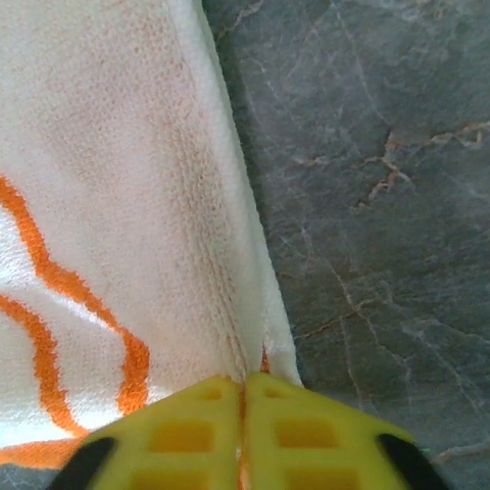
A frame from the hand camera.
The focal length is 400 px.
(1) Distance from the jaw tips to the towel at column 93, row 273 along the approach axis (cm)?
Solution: 1.6
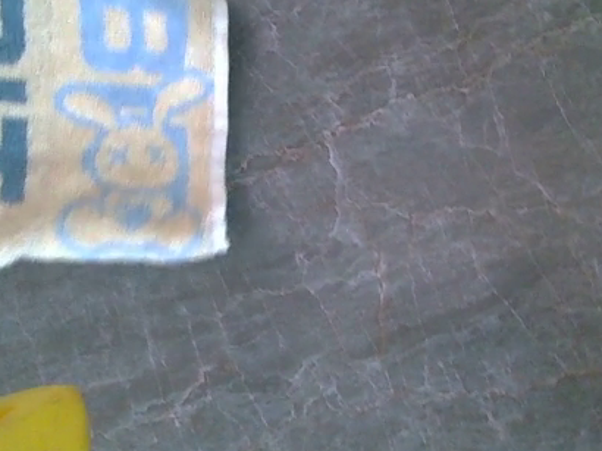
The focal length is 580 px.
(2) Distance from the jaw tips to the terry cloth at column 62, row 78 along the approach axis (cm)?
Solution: 15.6
